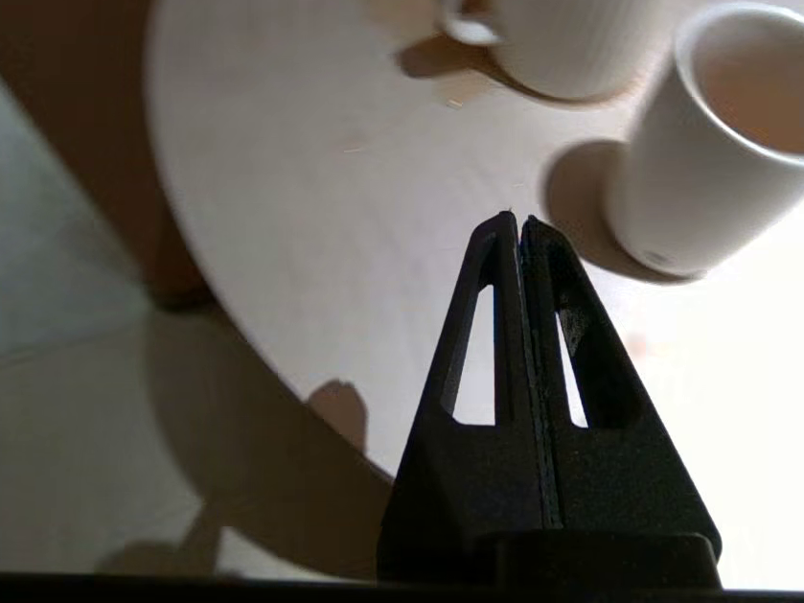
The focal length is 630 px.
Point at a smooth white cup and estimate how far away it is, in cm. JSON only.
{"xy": [757, 120], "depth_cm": 27.2}
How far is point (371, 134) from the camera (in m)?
0.33
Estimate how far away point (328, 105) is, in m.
0.33
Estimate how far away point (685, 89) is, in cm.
22.5
